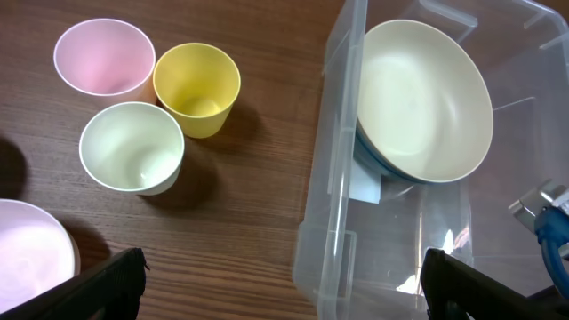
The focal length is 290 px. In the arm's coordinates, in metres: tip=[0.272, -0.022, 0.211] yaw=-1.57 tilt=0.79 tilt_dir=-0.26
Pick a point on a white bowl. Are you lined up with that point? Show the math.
White bowl: at (425, 123)
Spot straight below the gripper: (229, 253)
Gap right in the image ≈ 0.242 m
Gap up in the image ≈ 0.167 m
Image right, in the arm's axes = (cos(yaw), sin(yaw)) = (cos(-1.57), sin(-1.57)) = (0.001, -1.000)
Image up, in the arm's axes = (-sin(yaw), cos(yaw)) = (1.000, 0.001)
Move = gap right × image right + gap up × image up = 0.242 × (0.001, -1.000) + 0.167 × (1.000, 0.001) = (0.167, -0.242) m
New position = tip + move = (0.272, -0.022) + (0.167, -0.242) = (0.439, -0.264) m
Distance to move = √(0.167² + (-0.242)²) = 0.294 m
Lined up (within 0.02 m)? 0.294 ≥ 0.02, so no
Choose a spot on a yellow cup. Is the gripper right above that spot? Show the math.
Yellow cup: at (196, 71)
Spot straight below the gripper: (229, 253)
Gap right in the image ≈ -0.049 m
Gap up in the image ≈ 0.182 m
Image right, in the arm's axes = (cos(yaw), sin(yaw)) = (cos(-1.57), sin(-1.57)) = (0.001, -1.000)
Image up, in the arm's axes = (-sin(yaw), cos(yaw)) = (1.000, 0.001)
Move = gap right × image right + gap up × image up = -0.049 × (0.001, -1.000) + 0.182 × (1.000, 0.001) = (0.182, 0.049) m
New position = tip + move = (0.272, -0.022) + (0.182, 0.049) = (0.454, 0.027) m
Distance to move = √(0.182² + 0.049²) = 0.188 m
Lined up (within 0.02 m)? 0.188 ≥ 0.02, so no
